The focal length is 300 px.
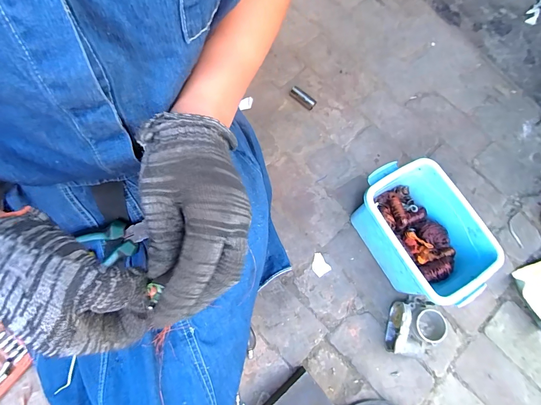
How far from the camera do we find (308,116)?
32.43 inches

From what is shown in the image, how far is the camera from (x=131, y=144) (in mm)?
228

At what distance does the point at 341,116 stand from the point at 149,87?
2.271ft

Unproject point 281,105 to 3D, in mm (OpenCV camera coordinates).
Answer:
(30, -267, 827)

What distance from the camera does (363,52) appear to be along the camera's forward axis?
88.6 centimetres

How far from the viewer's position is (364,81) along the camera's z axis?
0.865 m

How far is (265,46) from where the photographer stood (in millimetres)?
294

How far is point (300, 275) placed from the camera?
27.44 inches

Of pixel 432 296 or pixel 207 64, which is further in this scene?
pixel 432 296

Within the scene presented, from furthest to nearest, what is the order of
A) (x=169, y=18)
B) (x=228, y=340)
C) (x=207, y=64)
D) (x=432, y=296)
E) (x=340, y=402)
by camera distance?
(x=340, y=402), (x=432, y=296), (x=228, y=340), (x=207, y=64), (x=169, y=18)

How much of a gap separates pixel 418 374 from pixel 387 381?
72 millimetres

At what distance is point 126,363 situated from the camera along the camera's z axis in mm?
328

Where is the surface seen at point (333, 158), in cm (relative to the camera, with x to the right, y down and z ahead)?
(16.7, -11.7, 79.5)

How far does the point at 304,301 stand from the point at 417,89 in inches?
26.85

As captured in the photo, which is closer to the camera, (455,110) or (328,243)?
(328,243)

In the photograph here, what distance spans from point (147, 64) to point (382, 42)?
0.920 metres

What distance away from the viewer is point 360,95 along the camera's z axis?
0.859m

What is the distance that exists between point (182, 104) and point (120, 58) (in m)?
0.051

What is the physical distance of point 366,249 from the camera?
718mm

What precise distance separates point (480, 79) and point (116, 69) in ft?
3.404

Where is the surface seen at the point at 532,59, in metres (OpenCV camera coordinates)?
(0.780, -0.426, 0.895)

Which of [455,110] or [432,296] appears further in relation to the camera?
[455,110]

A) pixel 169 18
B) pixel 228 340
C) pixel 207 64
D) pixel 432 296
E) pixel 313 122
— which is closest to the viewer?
pixel 169 18
